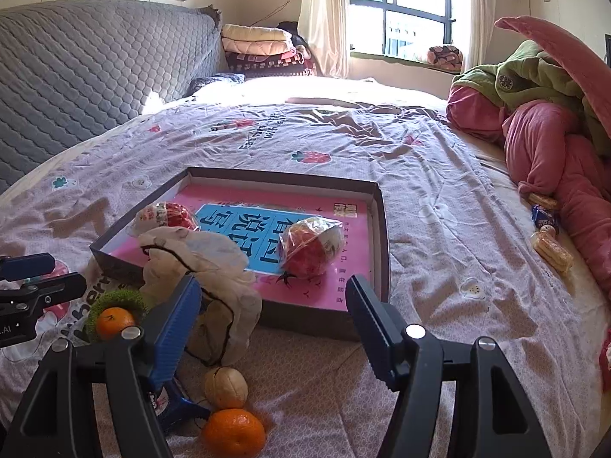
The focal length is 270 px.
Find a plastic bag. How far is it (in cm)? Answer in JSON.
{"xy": [312, 242], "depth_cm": 21.8}
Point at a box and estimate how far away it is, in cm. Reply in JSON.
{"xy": [300, 306], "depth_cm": 18.0}
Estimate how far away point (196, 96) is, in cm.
94.0
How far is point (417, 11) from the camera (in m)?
2.288
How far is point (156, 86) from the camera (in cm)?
103.4
